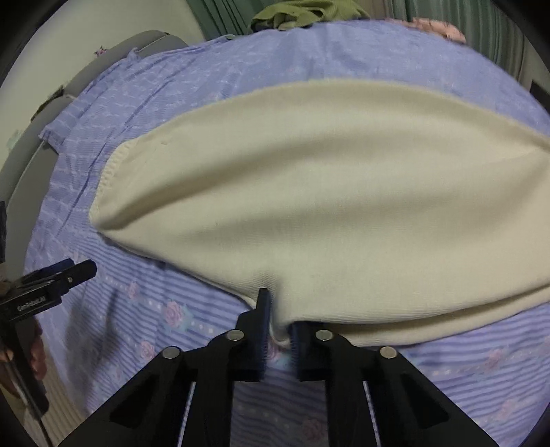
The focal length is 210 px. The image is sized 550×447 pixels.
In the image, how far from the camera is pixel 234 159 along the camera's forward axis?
0.535 feet

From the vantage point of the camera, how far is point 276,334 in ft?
0.357

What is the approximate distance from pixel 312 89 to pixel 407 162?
0.429 feet

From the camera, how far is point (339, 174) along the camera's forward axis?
0.145m

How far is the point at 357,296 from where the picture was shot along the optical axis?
0.345 ft

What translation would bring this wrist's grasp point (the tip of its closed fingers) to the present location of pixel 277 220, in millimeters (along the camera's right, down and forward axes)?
(-1, -47, 12)

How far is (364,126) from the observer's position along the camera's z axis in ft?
0.496

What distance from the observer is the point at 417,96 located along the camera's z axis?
0.514 feet

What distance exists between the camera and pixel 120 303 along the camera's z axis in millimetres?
182

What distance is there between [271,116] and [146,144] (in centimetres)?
18.6

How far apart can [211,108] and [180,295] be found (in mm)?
227

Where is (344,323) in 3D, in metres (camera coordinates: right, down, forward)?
(0.034, 0.044, 0.098)

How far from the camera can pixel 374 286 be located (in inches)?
4.19

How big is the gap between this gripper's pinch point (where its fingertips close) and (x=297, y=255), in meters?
0.028

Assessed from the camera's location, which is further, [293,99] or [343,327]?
[293,99]

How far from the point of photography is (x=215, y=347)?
71 mm

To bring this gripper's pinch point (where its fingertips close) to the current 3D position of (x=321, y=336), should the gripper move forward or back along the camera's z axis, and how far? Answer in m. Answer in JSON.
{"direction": "back", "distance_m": 0.047}

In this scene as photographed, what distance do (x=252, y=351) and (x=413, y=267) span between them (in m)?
0.100

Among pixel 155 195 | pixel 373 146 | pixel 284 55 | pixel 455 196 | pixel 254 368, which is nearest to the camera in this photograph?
pixel 254 368

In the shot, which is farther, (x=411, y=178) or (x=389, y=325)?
(x=411, y=178)

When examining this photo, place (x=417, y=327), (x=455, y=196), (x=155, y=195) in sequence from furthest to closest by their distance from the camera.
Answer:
(x=155, y=195) → (x=455, y=196) → (x=417, y=327)

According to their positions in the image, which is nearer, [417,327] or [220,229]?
[417,327]

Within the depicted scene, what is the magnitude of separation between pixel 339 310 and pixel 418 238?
72 millimetres

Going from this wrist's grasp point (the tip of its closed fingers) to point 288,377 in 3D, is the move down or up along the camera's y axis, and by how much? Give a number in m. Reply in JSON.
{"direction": "down", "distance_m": 0.051}

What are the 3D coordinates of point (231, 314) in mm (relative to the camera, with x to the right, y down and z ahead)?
(-32, 55, 139)

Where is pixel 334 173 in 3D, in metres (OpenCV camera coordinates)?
(0.041, -0.046, 0.146)

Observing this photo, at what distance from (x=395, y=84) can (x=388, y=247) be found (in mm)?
190
